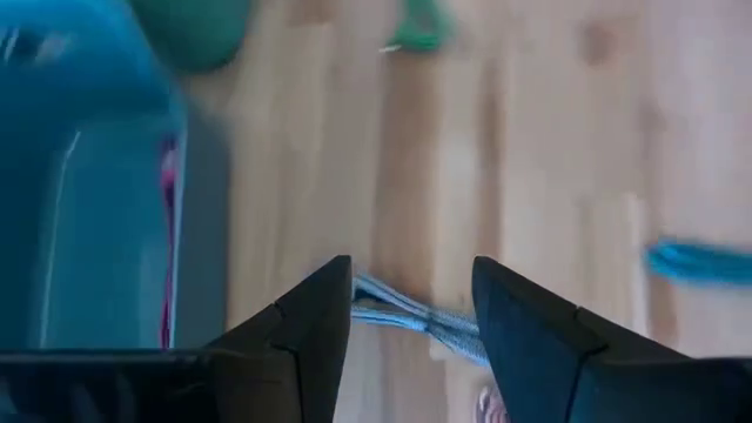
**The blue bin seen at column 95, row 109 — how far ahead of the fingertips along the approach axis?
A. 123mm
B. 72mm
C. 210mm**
C.

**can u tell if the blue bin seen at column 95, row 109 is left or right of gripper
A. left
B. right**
A.

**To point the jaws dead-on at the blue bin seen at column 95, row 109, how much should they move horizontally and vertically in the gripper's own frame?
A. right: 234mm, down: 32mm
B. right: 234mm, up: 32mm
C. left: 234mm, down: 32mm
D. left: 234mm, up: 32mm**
D.

